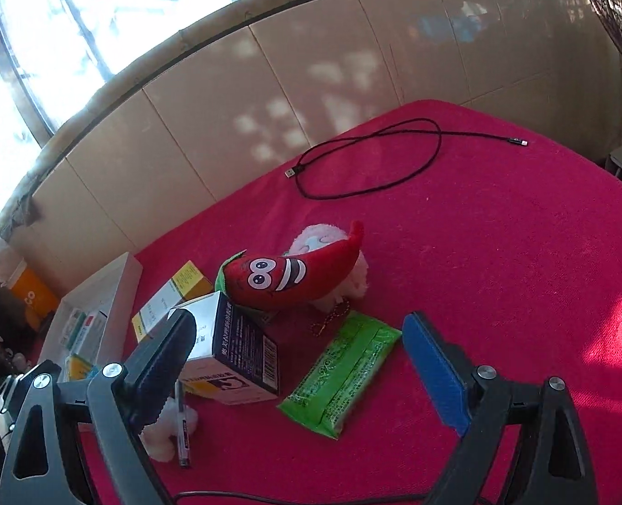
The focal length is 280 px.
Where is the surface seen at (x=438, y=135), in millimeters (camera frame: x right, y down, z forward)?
(180, -161, 341)

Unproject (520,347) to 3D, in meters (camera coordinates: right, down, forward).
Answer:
(0.138, 0.064, 0.140)

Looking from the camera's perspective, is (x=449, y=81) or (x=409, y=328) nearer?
(x=409, y=328)

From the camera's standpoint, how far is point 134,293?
1.255 feet

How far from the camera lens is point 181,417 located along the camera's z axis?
178 mm

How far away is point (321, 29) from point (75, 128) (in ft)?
1.566

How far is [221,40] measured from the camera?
33.0 cm

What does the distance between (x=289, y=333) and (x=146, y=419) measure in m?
0.175

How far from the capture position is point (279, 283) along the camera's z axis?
183 millimetres

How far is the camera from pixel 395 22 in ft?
1.210

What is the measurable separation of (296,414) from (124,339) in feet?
0.944

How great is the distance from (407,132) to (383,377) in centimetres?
35.2

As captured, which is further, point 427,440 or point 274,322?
point 274,322

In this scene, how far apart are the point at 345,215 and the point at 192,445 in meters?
0.279

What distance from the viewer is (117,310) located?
0.322 meters

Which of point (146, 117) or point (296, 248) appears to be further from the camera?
point (146, 117)

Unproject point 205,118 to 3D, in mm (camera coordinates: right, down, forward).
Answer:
(-171, -219, 399)

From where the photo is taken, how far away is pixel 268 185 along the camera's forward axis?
442mm

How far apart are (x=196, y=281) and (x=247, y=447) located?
195 millimetres

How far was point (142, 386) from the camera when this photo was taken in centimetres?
6.3

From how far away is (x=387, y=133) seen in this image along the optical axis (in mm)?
399

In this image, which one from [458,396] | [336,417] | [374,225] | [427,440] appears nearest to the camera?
[458,396]

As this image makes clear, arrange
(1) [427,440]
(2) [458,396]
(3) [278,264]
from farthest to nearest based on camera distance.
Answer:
(3) [278,264], (1) [427,440], (2) [458,396]
